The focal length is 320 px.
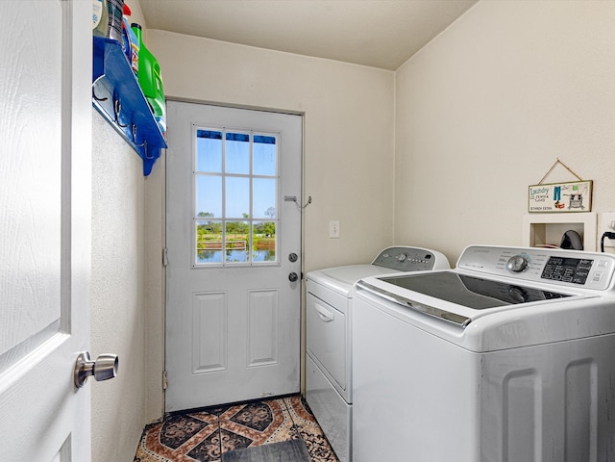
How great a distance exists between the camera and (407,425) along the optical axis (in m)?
1.02

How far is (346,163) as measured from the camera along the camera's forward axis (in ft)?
7.57

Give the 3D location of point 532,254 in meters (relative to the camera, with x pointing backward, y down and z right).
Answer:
(-1.25, 0.09, 0.88)

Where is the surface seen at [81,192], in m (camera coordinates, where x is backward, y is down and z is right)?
(-0.61, -0.07, -0.44)

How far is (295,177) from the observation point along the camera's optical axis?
2225 mm

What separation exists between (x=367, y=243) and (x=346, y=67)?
1.28m

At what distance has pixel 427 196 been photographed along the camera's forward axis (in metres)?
2.08

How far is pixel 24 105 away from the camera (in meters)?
0.42

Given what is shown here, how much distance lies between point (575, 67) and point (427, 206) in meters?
1.00

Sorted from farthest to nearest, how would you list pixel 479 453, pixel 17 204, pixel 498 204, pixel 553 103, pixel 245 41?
pixel 245 41 → pixel 498 204 → pixel 553 103 → pixel 479 453 → pixel 17 204

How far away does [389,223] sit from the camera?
95.7 inches

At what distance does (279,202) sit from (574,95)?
159cm

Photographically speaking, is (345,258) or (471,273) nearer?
(471,273)

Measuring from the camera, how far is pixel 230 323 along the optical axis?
83.4 inches

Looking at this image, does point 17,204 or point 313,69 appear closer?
point 17,204

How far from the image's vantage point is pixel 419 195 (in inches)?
85.0

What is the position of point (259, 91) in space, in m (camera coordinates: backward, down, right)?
(-2.12, -0.92, -0.32)

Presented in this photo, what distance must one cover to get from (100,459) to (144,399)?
905 millimetres

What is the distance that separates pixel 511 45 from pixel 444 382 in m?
1.53

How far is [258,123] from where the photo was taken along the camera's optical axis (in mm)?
2162

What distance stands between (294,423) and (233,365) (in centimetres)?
53

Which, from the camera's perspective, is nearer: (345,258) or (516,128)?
(516,128)

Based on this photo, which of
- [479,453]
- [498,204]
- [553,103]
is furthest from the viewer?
[498,204]
